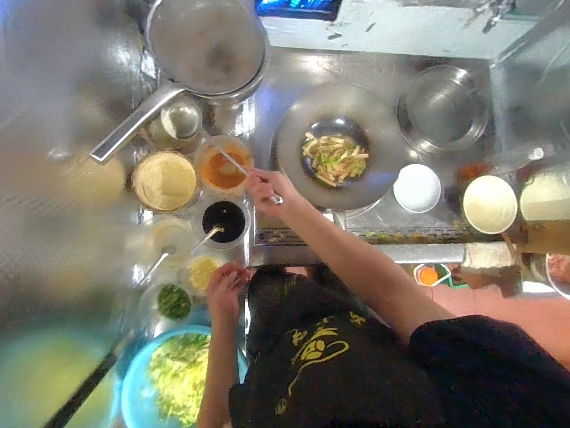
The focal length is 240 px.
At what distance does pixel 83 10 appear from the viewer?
50.9cm

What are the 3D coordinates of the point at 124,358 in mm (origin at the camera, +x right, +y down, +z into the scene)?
(-437, 391, 660)

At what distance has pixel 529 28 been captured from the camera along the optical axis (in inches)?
32.22

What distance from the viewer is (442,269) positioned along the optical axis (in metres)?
1.289

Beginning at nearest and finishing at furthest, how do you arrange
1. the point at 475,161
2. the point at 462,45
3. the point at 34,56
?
the point at 34,56 < the point at 462,45 < the point at 475,161

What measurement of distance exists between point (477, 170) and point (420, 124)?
29.3 cm

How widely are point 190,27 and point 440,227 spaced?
1085 millimetres

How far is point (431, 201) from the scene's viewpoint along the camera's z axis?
93.2 centimetres

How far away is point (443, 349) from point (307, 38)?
95.3cm

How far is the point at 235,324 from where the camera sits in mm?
527

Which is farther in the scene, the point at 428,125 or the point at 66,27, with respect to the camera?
the point at 428,125

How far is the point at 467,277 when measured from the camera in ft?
3.927

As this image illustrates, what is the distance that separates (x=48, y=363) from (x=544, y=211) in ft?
4.861

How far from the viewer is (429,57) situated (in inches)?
36.02

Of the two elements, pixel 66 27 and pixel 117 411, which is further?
pixel 117 411

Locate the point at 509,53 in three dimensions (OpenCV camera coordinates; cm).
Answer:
(84.8, -60.6, 91.7)

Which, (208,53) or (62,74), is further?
(208,53)

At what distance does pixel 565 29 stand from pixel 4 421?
161.9 centimetres

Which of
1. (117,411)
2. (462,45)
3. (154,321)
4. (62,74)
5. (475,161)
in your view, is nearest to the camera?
(62,74)

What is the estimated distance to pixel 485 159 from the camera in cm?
90.7

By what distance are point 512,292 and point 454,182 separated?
482mm

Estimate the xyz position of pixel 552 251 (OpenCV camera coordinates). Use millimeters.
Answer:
(968, 137, 878)

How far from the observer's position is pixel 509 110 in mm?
954
